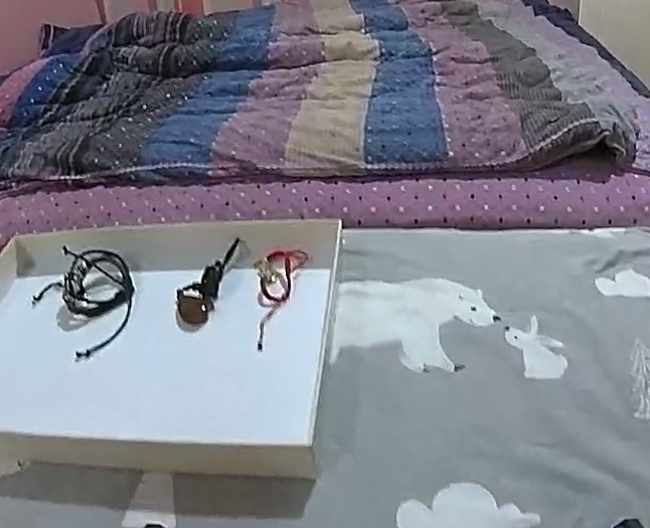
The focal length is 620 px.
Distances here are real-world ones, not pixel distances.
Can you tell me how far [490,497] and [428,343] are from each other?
0.14m

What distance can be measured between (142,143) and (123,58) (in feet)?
2.16

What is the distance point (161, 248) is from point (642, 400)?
1.367 ft

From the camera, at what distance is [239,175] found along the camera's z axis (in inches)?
49.14

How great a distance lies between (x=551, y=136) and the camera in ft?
3.78

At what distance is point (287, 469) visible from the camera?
1.159ft

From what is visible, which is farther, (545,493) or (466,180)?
(466,180)

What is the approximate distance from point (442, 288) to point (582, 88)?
1.17m

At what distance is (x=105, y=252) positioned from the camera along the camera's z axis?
1.779ft

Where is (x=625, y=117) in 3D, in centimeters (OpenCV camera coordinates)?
(62.6, -33.2, 118.8)

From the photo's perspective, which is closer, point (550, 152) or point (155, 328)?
point (155, 328)

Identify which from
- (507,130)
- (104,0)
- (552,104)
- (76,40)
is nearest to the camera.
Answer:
(507,130)

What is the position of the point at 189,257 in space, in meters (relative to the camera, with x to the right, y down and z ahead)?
(-0.121, -0.007, 0.547)

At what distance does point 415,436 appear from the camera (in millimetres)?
378

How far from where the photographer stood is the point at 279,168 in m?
1.23

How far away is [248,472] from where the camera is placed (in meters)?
0.36

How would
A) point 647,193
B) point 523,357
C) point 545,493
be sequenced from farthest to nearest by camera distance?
point 647,193 → point 523,357 → point 545,493

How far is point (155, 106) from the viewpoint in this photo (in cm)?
155.1

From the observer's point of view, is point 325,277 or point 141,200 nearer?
point 325,277

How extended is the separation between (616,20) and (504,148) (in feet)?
4.71

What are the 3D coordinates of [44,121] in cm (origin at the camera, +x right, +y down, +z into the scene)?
(-79.5, -42.4, 160.6)

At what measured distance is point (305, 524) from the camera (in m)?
0.33

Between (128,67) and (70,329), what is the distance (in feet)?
5.05
